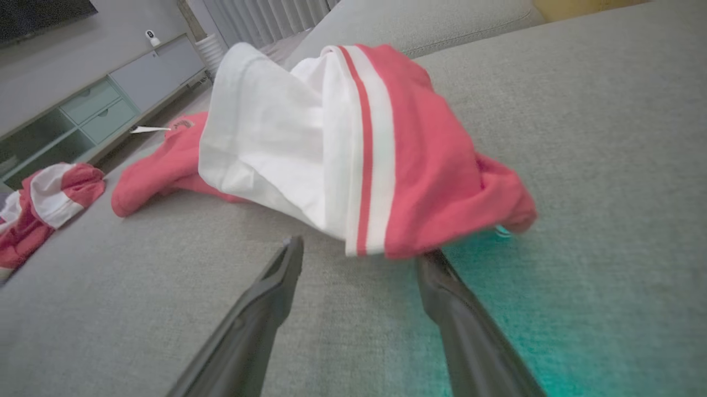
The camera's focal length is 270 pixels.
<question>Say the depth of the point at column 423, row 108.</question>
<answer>110 millimeters from the camera.</answer>
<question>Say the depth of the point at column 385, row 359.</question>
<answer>98 millimeters from the camera.</answer>
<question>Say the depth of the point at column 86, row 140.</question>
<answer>1749 millimeters from the camera.</answer>
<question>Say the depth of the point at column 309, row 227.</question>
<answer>152 millimeters from the camera.</answer>
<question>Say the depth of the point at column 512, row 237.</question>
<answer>110 millimeters from the camera.</answer>
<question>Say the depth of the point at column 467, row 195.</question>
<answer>87 millimeters from the camera.</answer>
